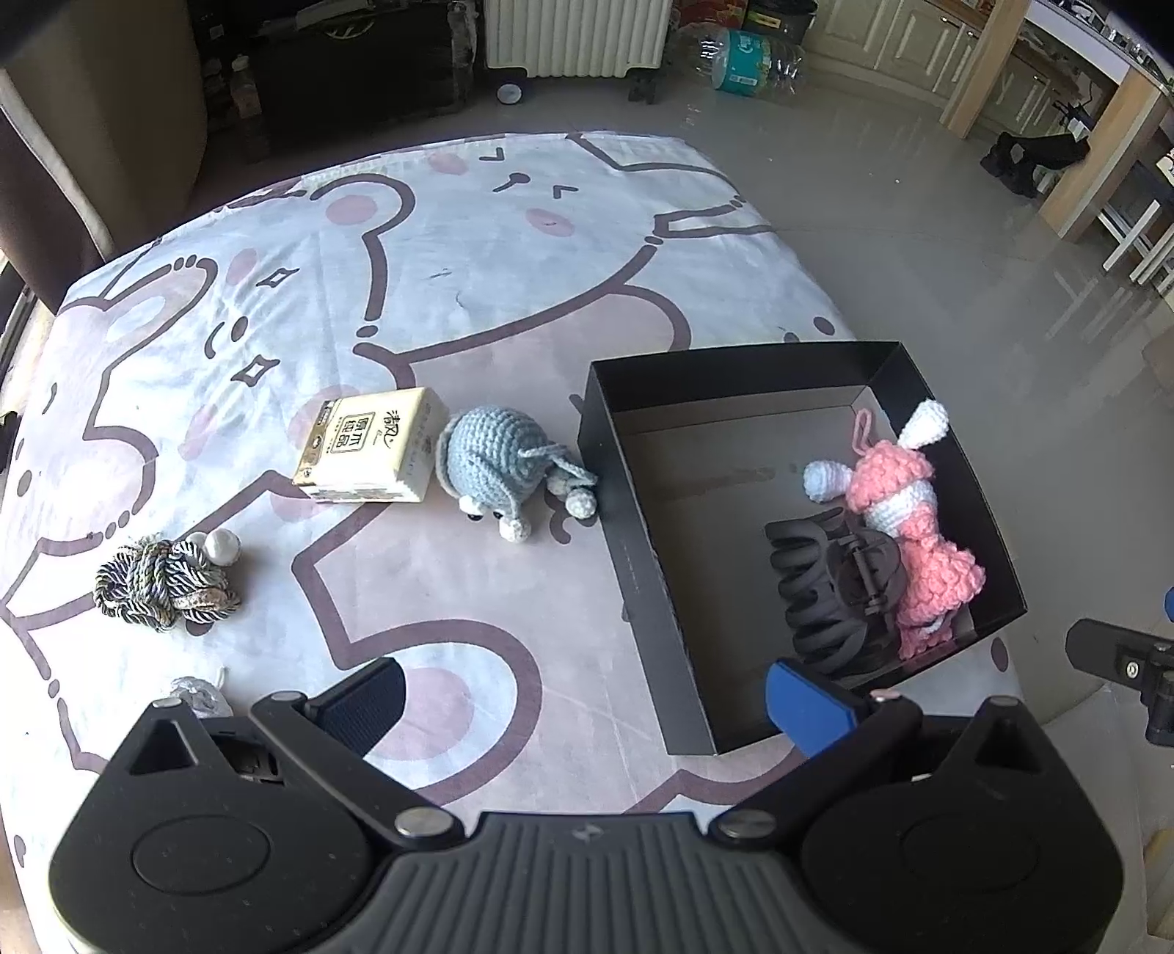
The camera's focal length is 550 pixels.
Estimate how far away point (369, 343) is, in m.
0.32
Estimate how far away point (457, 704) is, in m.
0.24
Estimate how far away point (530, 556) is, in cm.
27.1
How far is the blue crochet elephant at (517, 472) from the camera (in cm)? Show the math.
Actual span ≈ 5.1 cm
Endpoints: (477, 520), (547, 437)
Span in pixels = √((547 − 477)² + (520 − 437)²) = 109 px
Distance = focal length × actual span ÷ span in pixels = 550 × 5.1 ÷ 109 = 25.7 cm
